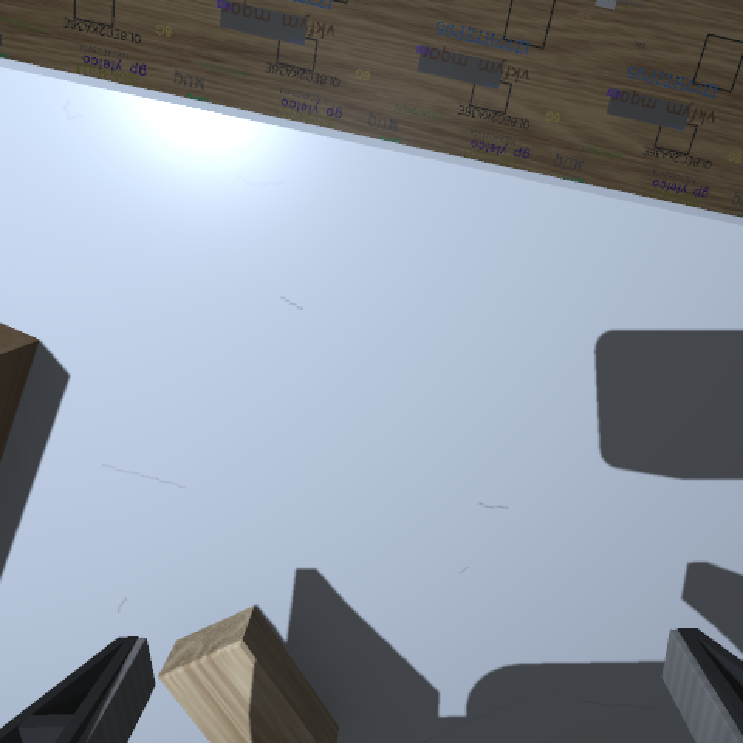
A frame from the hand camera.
The horizontal and vertical correction to target the block at (245, 686) is 4.5 centimetres left and 5.0 centimetres down.
Distance from the claw tips to pixel (121, 477) is estimated at 9.6 centimetres.
To face pixel (163, 129) head-on, the hand should translate 5.6 centimetres left and 9.3 centimetres up.
The arm's lateral step to align the jaws with pixel (288, 514) is 3.3 centimetres left.
